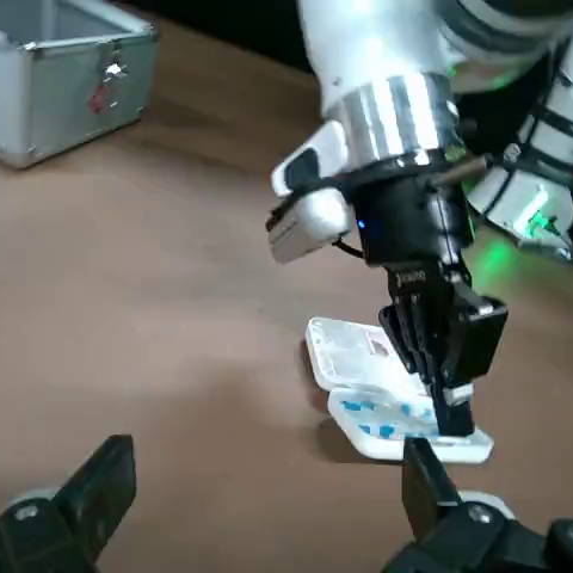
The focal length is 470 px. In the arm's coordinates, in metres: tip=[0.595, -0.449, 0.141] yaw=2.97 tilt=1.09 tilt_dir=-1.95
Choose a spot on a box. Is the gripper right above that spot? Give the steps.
Box: pixel (383, 412)
Where the gripper would land: below the image
Error right in the image ≈ 0.126 m
Error up in the image ≈ 0.136 m
Image right, in the arm's axes = (cos(yaw), sin(yaw)) = (cos(2.97), sin(2.97)) = (-0.985, 0.171)
Image up, in the arm's axes = (-sin(yaw), cos(yaw)) = (-0.171, -0.985)
Move = error right * image right + error up * image up = 0.126 * (-0.985, 0.171) + 0.136 * (-0.171, -0.985) = (-0.147, -0.112) m
Goal = tip + move = (0.595, -0.449) + (-0.147, -0.112) = (0.448, -0.561) m
Length of the move = sqrt((-0.147)^2 + (-0.112)^2) = 0.185 m
Lined up (within 0.02 m)? 0.185 >= 0.02, so no
